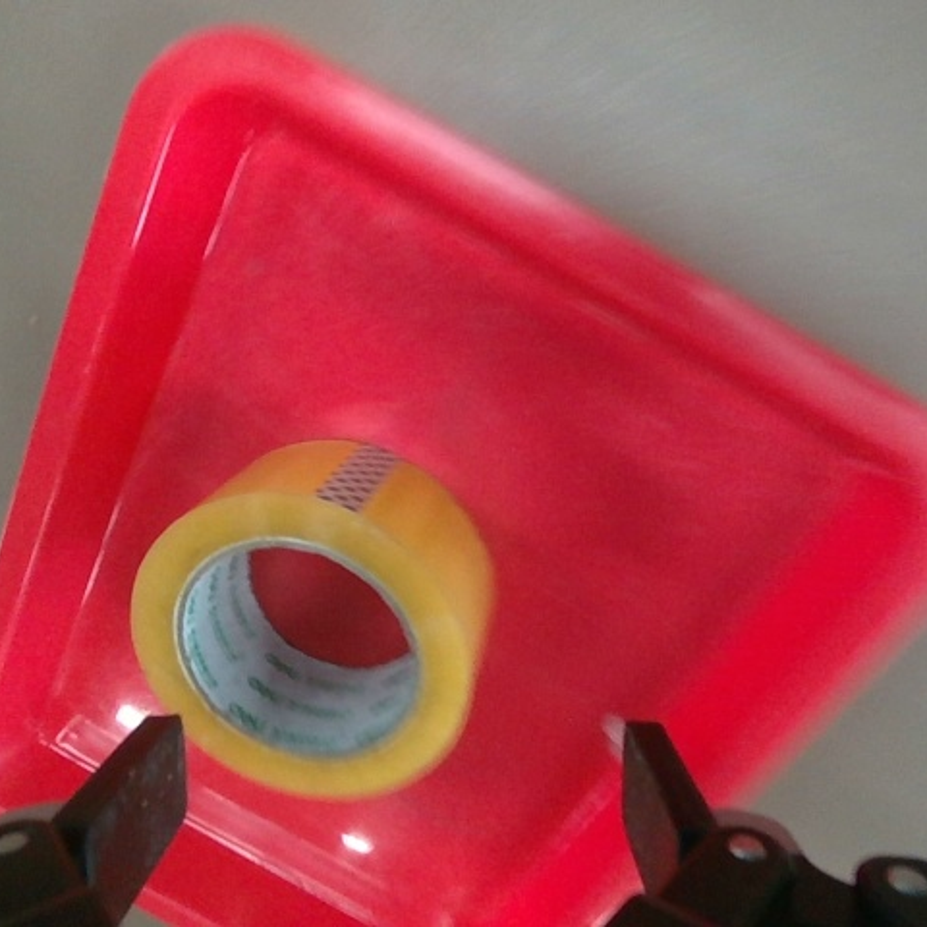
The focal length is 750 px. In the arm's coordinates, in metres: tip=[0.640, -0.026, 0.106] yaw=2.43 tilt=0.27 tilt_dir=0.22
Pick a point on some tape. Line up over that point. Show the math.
Tape: pixel (308, 725)
Going straight down, the gripper lands at: (459, 590)
Gap right in the image ~ -0.056 m
Gap up in the image ~ -0.063 m
Image right, in the arm's axes = (cos(yaw), sin(yaw)) = (cos(2.43), sin(2.43)) = (-0.757, 0.653)
Image up, in the arm's axes = (-sin(yaw), cos(yaw)) = (-0.653, -0.757)
Move = gap right * image right + gap up * image up = -0.056 * (-0.757, 0.653) + (-0.063) * (-0.653, -0.757) = (0.084, 0.011) m
Target = tip + move = (0.640, -0.026) + (0.084, 0.011) = (0.724, -0.015) m
Distance to move = sqrt(0.084**2 + 0.011**2) = 0.085 m
Lined up to begin with (within 0.02 m)? 0.085 >= 0.02, so no
